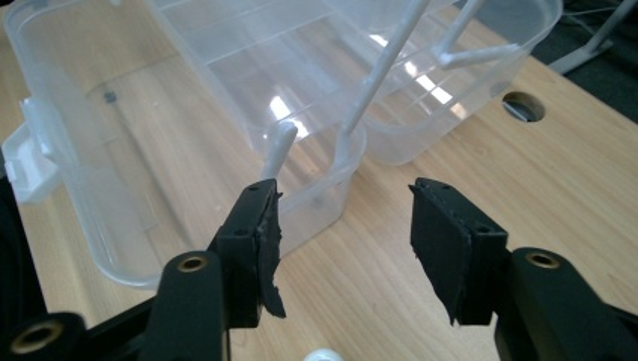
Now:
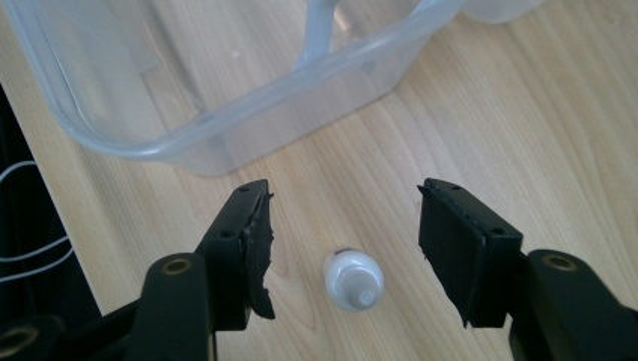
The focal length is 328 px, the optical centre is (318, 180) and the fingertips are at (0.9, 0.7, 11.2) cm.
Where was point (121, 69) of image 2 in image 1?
[130, 229]
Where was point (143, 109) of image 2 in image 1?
[147, 256]
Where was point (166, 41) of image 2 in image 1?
[165, 205]
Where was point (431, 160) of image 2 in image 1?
[377, 267]
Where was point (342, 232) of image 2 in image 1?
[313, 338]
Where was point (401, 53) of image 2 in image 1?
[338, 189]
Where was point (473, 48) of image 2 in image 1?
[393, 182]
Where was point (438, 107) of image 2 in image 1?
[376, 226]
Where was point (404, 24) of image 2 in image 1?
[334, 167]
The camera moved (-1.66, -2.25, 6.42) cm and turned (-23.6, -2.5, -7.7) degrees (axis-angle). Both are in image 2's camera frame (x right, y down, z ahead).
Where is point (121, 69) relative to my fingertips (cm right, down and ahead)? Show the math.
In image 1: (130, 229)
Lens distortion: small
Without the rotation = (130, 229) rotated by (23.6, 2.5, 7.7) degrees = (146, 67)
Disparity in x = 146 - 121 = 25 px
Pixels from centre = 146 - 318 = -172 px
Depth = (focal length * move right - pixels from centre * move ahead) / disparity = (328 * (-1.66) - (-172) * 6.42) / 25 = (-544.48 - (-1104.24)) / 25 = 559.76 / 25 = 22.4 cm
Right of the camera: about -13.6 cm
Down from the camera: about -7.7 cm
Offset = (right, down, depth) - fingertips = (-13.6, -7.7, 22.4) - (0.9, 0.7, 11.2) = (-14.5, -8.4, 11.2) cm
Would closing now pinch that exact spot? no
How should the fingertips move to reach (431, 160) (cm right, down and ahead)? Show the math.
In image 1: (377, 267)
Lens distortion: small
Without the rotation = (377, 267) rotated by (23.6, 2.5, 7.7) degrees = (387, 138)
Disparity in x = 387 - 431 = -44 px
Pixels from centre = 387 - 318 = 69 px
Depth = (focal length * move right - pixels from centre * move ahead) / disparity = (328 * (-1.66) - 69 * 6.42) / (-44) = (-544.48 - 442.98) / (-44) = -987.46 / (-44) = 22.4 cm
Right of the camera = (x - centre x) * depth / focal length = (431 - 318) * 22.4 / 328 = 7.7 cm
Down from the camera = (y - centre y) * depth / focal length = (160 - 180) * 22.4 / 328 = -1.4 cm
Offset = (right, down, depth) - fingertips = (7.7, -1.4, 22.4) - (0.9, 0.7, 11.2) = (6.8, -2.1, 11.2) cm
Would closing now pinch that exact spot? no
